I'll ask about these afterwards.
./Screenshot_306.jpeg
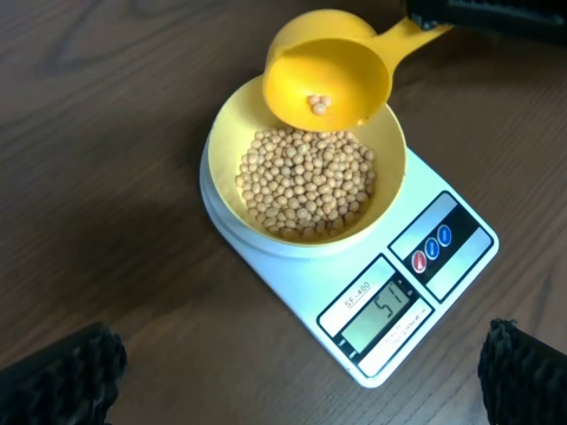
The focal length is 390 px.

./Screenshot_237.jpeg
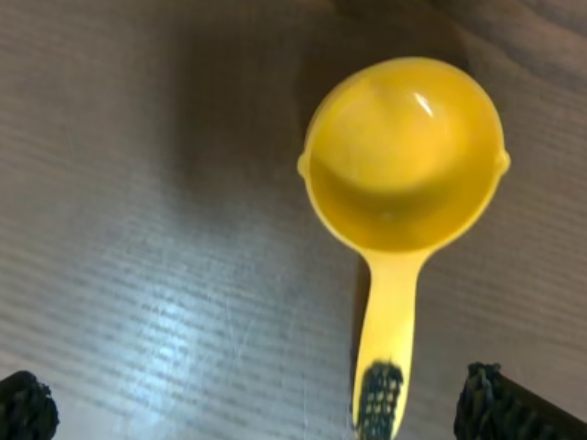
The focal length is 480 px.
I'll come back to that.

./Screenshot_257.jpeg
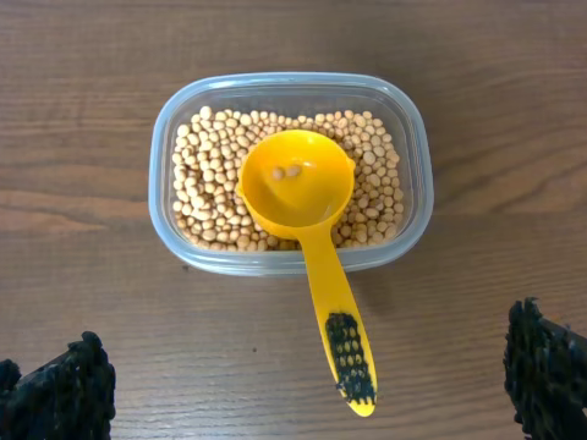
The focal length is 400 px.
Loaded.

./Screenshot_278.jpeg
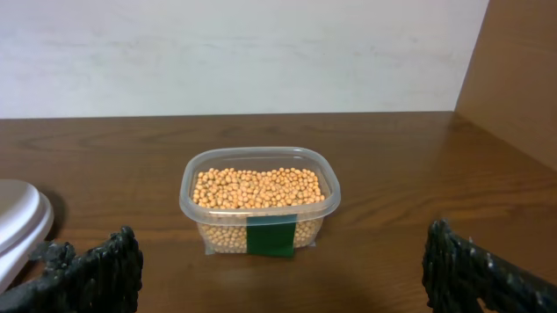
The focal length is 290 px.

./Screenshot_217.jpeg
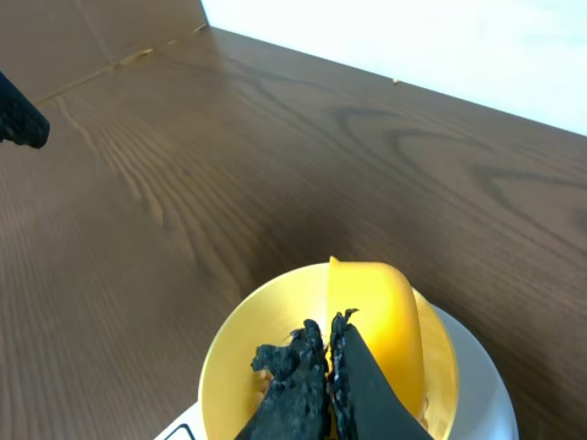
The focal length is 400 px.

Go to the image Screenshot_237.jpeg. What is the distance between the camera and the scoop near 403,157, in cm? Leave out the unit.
18.8
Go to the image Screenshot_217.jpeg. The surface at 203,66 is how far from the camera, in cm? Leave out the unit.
70.6
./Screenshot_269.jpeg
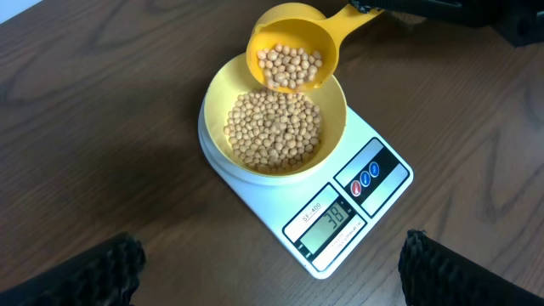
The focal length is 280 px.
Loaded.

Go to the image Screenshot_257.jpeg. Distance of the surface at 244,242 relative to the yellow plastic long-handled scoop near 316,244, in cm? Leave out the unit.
4.4
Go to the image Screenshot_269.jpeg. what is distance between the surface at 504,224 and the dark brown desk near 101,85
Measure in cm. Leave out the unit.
47.7
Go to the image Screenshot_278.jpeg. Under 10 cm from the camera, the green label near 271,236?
No
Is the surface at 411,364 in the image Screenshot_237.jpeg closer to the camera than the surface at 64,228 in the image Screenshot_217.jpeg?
Yes
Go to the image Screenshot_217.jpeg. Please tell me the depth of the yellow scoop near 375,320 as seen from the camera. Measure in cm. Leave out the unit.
12.2
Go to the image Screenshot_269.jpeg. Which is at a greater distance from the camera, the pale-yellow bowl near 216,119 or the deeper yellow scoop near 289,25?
pale-yellow bowl
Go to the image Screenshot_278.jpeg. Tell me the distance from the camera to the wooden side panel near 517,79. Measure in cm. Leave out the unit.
54.9
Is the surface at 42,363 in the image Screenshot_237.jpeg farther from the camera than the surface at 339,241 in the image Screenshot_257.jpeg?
No
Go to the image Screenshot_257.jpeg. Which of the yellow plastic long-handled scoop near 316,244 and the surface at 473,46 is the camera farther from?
surface at 473,46
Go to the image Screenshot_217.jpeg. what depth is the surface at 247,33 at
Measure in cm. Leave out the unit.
76.4
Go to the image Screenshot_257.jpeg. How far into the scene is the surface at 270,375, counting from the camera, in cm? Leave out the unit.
26.9
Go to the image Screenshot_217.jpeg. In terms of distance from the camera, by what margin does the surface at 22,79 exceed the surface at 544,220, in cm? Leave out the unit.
41.4
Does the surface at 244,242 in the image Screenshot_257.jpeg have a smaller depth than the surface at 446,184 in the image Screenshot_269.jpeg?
Yes
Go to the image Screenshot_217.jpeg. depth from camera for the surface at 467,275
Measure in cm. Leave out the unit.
29.4
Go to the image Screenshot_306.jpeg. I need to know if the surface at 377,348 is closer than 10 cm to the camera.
No
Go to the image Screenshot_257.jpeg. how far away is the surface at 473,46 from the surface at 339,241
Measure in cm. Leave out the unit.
24.1
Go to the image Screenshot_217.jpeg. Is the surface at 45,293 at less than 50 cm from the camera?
Yes
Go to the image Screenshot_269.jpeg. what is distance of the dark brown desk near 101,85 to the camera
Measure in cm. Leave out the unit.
32.0
